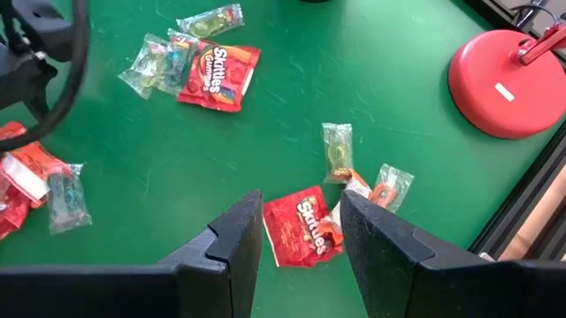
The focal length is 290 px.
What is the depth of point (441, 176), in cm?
34.9
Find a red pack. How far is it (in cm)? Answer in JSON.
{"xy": [303, 246], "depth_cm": 30.8}
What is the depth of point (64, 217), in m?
0.29
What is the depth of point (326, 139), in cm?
34.5
